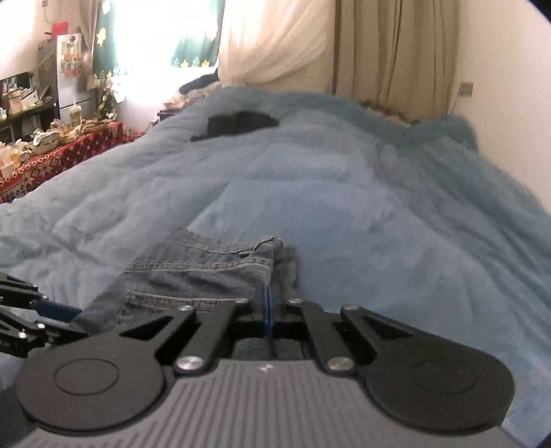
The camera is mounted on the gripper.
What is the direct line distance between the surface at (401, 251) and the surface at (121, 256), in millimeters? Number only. 371
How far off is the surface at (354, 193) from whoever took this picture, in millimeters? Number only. 394
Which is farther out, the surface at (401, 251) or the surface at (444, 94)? surface at (444, 94)
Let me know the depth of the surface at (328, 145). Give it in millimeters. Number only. 753
